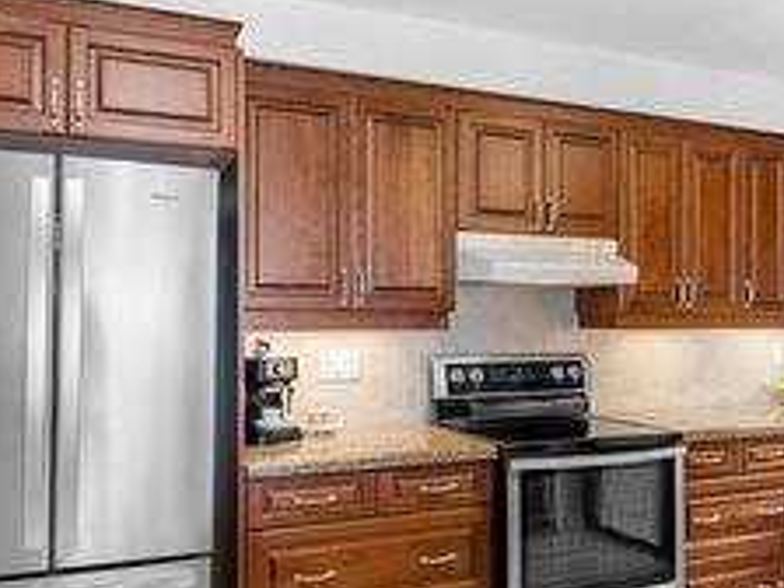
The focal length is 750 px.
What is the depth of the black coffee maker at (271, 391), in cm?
264.8
